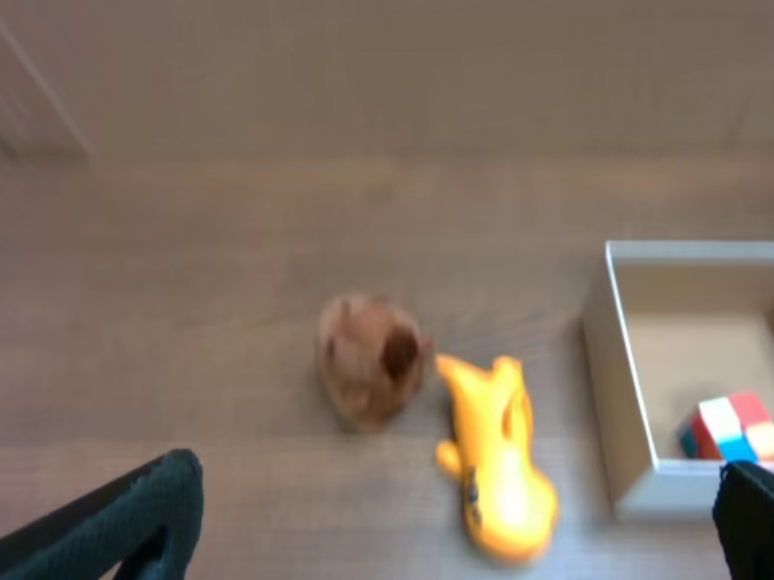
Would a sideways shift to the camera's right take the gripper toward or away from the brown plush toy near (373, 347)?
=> Away from.
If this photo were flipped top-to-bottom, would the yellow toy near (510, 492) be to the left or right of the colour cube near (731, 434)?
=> Left.
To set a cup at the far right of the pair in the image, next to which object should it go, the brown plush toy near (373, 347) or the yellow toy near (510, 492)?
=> The yellow toy.
